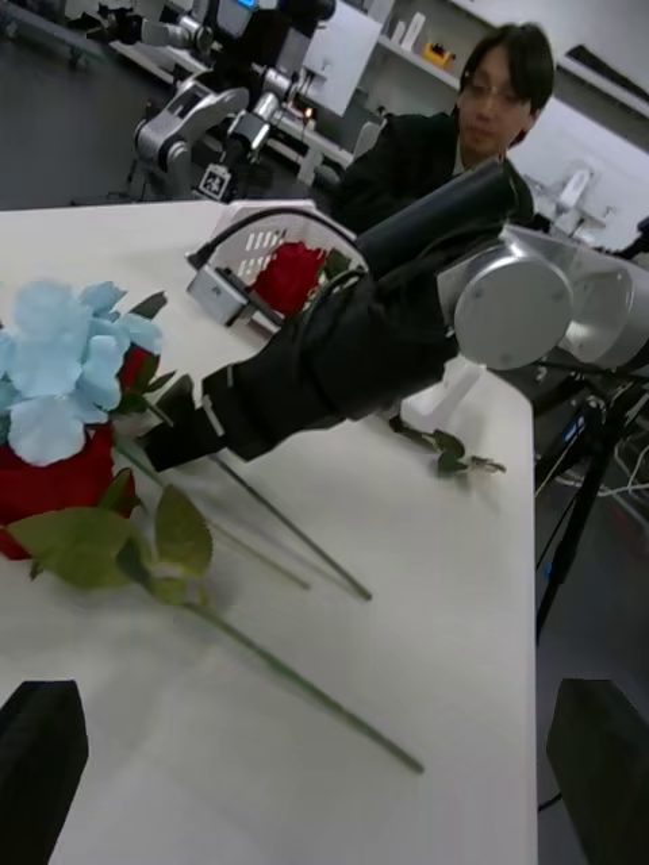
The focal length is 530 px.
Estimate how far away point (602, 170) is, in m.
2.214
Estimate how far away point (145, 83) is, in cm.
480.1
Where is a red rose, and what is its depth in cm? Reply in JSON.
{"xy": [290, 277], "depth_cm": 67.0}
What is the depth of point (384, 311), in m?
0.321
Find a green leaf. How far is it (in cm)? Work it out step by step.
Position in the image: (181, 533)
Opposite edges: (183, 493), (183, 569)
Apparent size = 569 - 493 = 76 px
True size ≈ 4.3 cm
Depth = focal length × true size / apparent size = 530 × 4.3 / 76 = 30.0 cm
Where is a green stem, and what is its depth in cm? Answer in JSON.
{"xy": [269, 658], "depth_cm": 33.4}
